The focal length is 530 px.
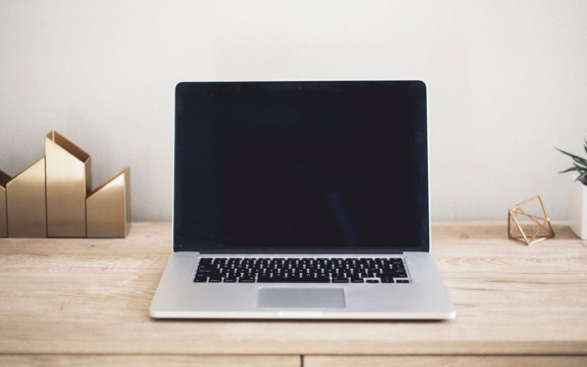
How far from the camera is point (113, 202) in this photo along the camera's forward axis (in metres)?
1.14

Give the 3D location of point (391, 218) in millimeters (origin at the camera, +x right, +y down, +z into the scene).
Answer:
(188, 67, 1032)

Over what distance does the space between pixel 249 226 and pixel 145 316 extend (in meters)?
0.29

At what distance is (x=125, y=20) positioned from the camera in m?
1.18

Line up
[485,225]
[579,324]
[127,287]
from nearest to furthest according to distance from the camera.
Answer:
[579,324] → [127,287] → [485,225]

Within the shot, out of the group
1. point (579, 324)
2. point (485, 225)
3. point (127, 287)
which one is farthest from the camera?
point (485, 225)

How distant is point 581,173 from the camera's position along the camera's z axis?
44.1 inches

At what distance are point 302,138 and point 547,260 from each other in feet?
1.71

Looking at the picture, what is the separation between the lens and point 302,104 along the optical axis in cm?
103

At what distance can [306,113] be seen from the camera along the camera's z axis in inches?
40.4

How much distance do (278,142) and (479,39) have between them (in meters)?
0.53

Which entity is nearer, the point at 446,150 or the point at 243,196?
the point at 243,196

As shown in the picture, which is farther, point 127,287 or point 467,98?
point 467,98

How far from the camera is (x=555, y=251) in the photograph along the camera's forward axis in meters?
1.06

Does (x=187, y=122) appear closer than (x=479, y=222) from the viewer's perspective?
Yes

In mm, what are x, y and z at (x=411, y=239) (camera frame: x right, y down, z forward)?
(228, 108, 1032)

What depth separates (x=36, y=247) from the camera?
1091 mm

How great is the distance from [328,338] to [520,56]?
0.81 meters

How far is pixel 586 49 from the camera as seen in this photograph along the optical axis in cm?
119

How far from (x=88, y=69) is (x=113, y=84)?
0.20 ft

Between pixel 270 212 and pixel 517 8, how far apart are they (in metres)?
0.70

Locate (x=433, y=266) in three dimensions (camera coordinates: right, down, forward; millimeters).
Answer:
(254, 149, 966)

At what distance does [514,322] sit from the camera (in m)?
0.79
